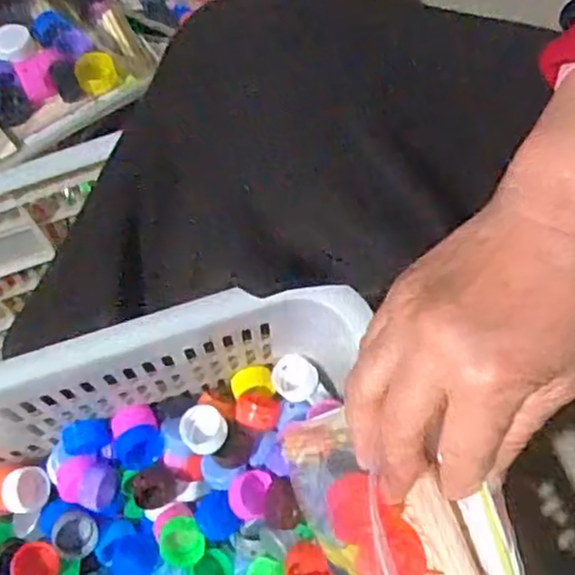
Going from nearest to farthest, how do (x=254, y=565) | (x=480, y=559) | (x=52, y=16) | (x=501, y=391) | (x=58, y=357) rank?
(x=501, y=391), (x=480, y=559), (x=58, y=357), (x=254, y=565), (x=52, y=16)

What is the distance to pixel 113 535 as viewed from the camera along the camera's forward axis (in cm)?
53.3

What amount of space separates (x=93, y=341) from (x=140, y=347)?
0.03 metres

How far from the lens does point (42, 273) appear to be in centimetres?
58.7

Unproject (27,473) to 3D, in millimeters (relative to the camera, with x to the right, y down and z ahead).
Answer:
(-192, 137, 525)

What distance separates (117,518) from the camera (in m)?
0.54

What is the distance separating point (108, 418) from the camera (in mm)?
524

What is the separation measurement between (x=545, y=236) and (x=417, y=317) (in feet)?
0.19

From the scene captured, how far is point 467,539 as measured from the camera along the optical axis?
0.33m

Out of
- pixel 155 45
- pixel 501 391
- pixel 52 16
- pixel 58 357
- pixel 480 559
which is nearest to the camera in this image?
pixel 501 391

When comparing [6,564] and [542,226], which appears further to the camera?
[6,564]

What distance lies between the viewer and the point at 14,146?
54.3 centimetres

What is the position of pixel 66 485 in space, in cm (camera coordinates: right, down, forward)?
(-15.9, 14.1, 51.1)

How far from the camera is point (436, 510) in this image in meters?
0.34

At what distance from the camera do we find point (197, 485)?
54.4 centimetres

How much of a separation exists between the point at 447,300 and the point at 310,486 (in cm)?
20.3

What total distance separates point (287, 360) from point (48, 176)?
0.720ft

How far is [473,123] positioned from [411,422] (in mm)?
200

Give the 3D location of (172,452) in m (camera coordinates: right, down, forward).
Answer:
(-0.085, 0.121, 0.527)

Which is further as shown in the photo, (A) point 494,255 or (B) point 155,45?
(B) point 155,45

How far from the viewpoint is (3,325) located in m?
0.64

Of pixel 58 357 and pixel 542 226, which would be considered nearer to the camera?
pixel 542 226

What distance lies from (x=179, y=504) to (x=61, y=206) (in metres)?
0.24
